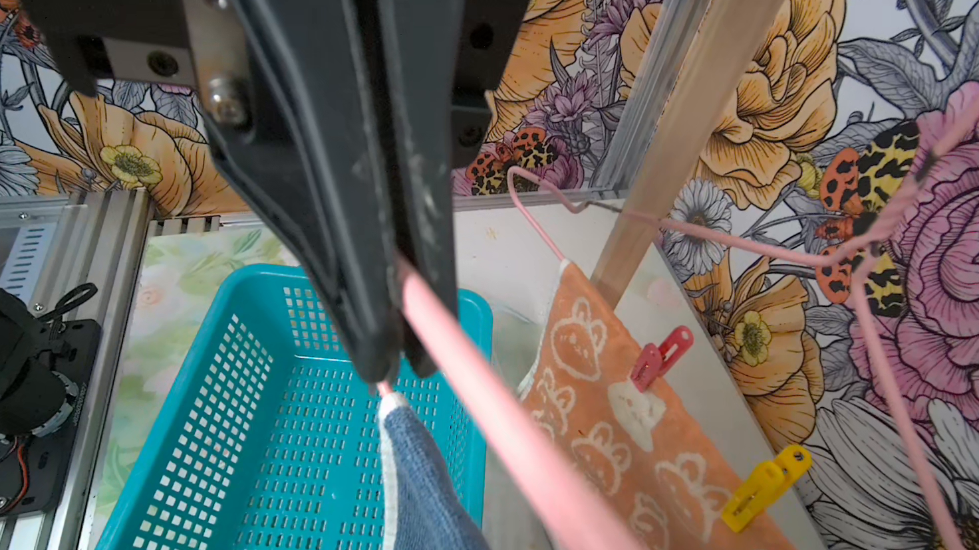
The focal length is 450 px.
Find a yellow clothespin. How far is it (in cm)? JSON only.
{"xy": [771, 479], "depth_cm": 21.1}
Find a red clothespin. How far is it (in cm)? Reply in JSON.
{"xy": [655, 361], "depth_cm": 25.9}
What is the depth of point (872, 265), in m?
0.404
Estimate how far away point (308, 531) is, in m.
0.413
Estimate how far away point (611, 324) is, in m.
0.288
